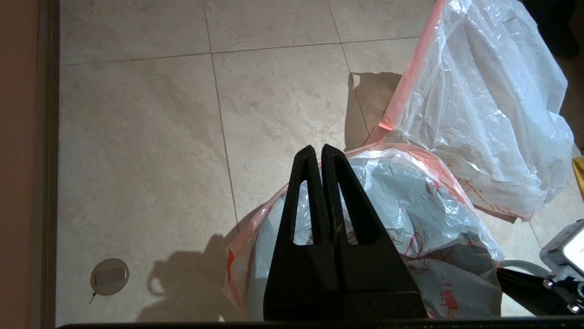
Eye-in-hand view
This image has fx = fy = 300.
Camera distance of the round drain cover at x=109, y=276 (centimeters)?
I'd estimate 50.5 cm.

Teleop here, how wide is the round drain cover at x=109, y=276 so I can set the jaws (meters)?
0.063 m

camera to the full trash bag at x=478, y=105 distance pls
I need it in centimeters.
The full trash bag at x=478, y=105 sits about 44.4 cm away.

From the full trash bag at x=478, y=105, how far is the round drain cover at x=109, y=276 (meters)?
0.661 m

